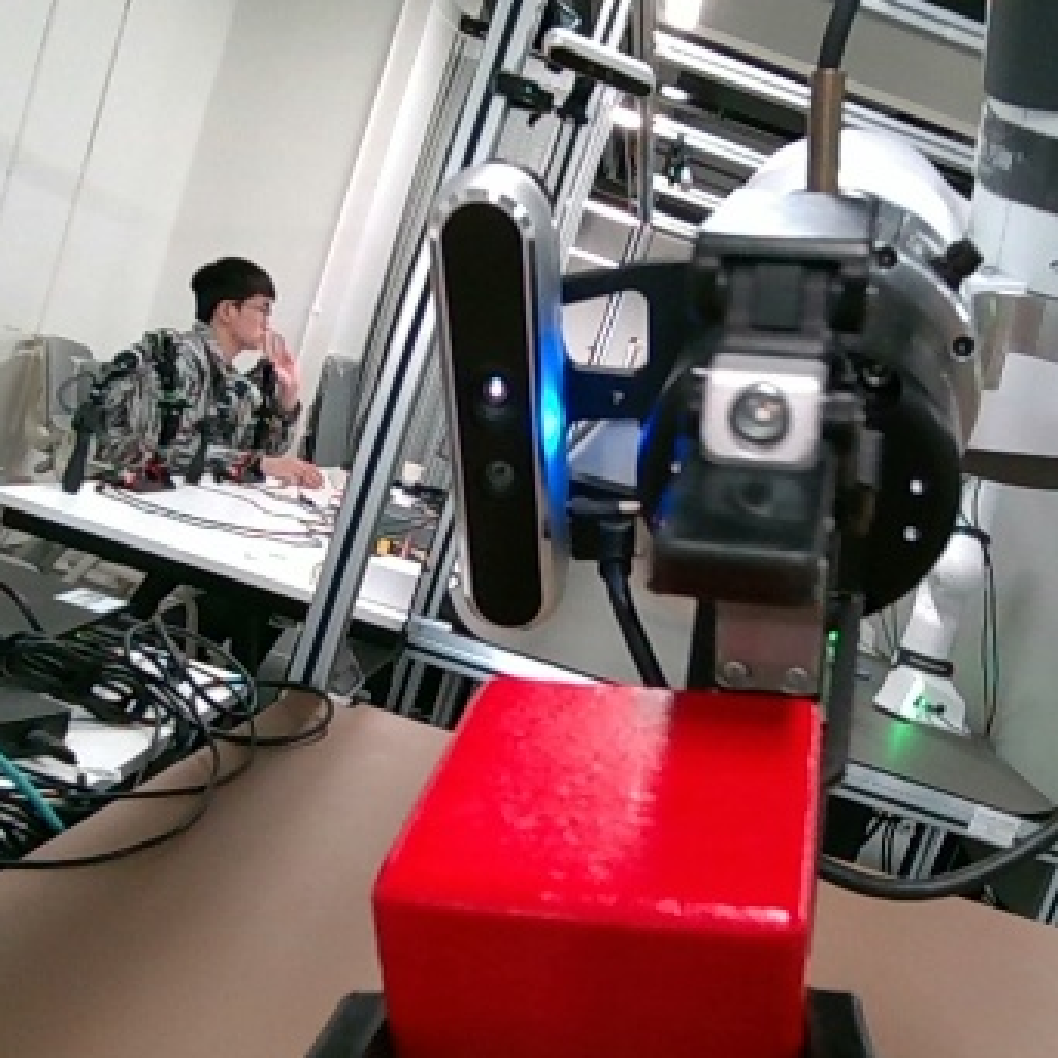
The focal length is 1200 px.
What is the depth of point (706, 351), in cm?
20.4
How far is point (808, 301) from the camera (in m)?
0.217
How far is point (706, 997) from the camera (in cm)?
13.6
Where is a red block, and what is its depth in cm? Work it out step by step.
Pixel: (595, 880)
Endpoints: (379, 928), (805, 957)
Span in the image = √((805 − 379)² + (957 − 928)²) = 427 px
Actual span ≈ 4.8 cm
Distance = focal length × actual span / span in the image = 1200 × 4.8 / 427 = 13.5 cm
